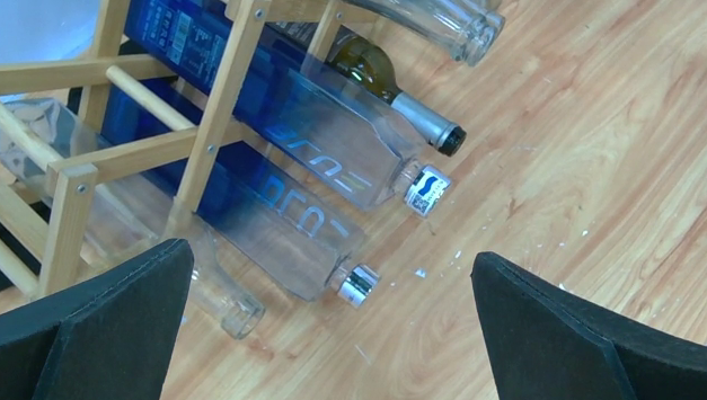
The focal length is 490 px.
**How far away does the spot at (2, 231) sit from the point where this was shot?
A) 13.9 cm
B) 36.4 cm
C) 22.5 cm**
B)

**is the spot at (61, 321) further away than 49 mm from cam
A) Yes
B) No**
A)

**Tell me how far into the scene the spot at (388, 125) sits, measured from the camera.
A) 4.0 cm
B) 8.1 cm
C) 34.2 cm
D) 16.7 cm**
C)

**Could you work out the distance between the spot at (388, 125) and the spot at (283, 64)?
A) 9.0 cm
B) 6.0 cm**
A)

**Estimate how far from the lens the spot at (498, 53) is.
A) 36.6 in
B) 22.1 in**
B)

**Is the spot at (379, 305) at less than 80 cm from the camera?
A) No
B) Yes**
B)

